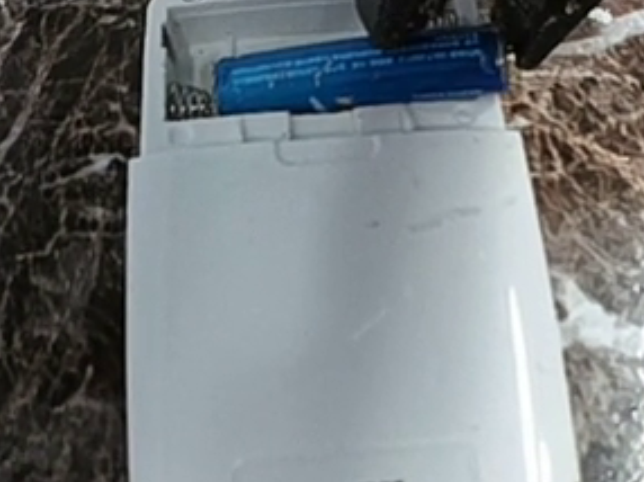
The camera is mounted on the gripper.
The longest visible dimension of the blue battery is 4.0 cm.
